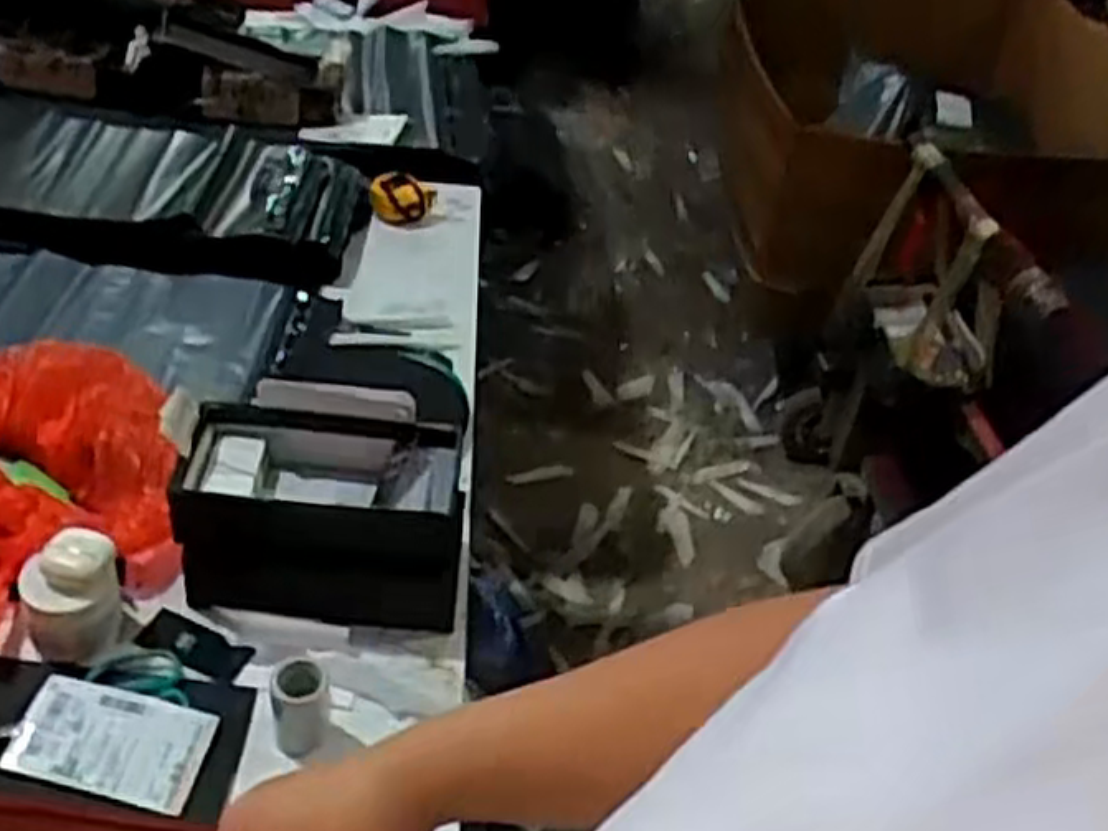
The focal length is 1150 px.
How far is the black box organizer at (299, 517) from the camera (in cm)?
92.1
